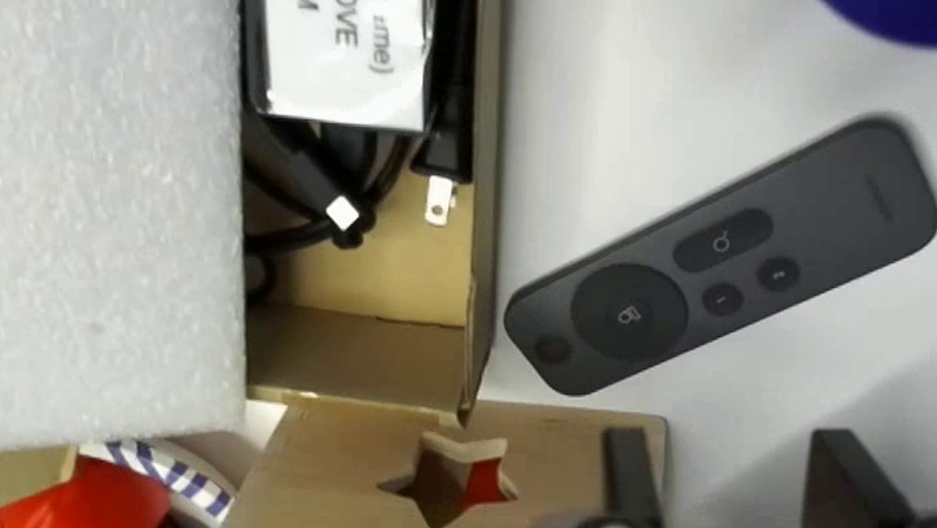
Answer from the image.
### The remote: how long, in cm? Round it.
14 centimeters.

### What depth does the camera see the cardboard box at, in cm? Round it.
32 centimeters.

